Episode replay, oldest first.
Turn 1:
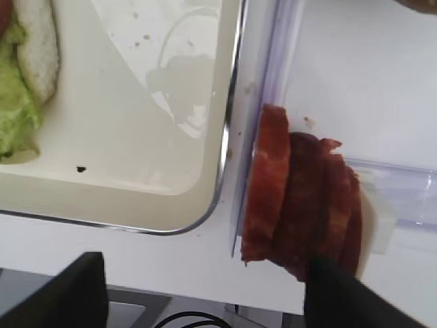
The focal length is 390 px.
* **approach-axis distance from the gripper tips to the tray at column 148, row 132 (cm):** 9.9
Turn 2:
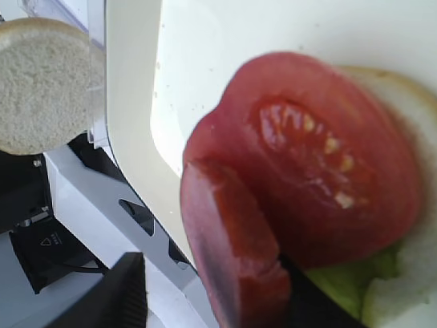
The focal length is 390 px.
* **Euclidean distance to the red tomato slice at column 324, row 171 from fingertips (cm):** 4.9
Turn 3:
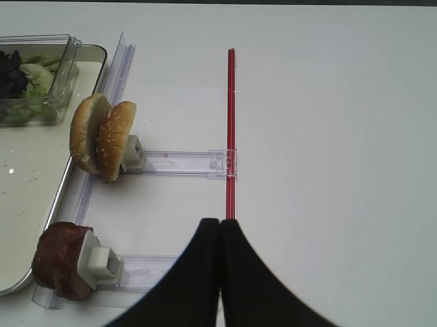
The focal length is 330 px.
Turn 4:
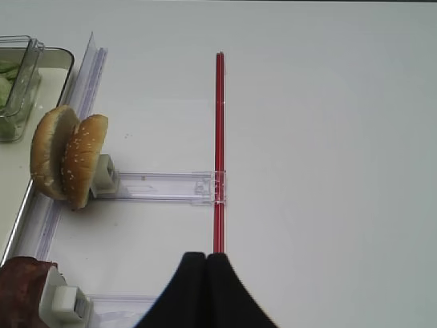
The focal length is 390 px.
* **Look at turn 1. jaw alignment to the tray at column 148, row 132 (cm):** 2.9 to the left, then 2.0 up
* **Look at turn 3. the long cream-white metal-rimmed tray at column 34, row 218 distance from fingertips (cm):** 32.0
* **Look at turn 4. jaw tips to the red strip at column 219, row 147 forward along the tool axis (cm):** 32.6
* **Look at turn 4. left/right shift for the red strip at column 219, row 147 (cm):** 1.7 to the right
